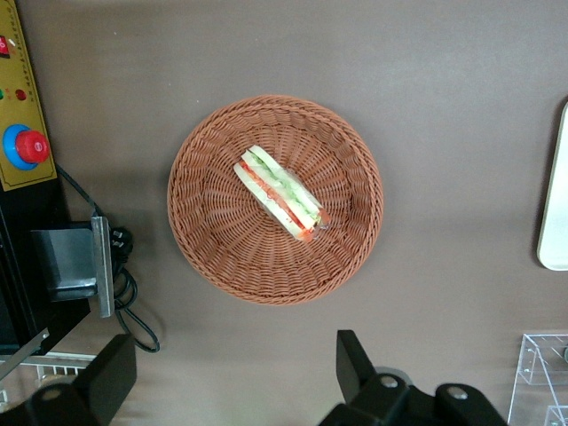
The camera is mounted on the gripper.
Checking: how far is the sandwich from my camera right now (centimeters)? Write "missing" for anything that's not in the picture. 42.0 centimeters
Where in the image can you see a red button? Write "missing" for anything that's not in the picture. 22,146
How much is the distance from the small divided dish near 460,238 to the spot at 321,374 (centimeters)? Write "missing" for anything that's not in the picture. missing
